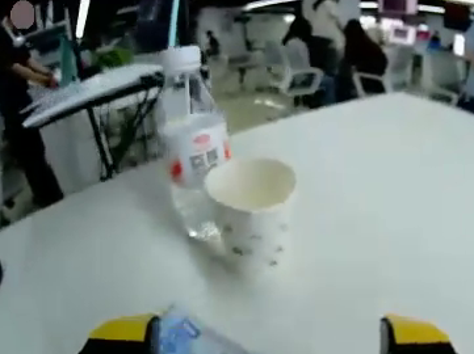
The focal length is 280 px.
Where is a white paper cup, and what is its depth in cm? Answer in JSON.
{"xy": [250, 192], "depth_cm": 20.3}
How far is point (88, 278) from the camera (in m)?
0.23
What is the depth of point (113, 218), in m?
0.31
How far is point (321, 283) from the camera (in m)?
0.22
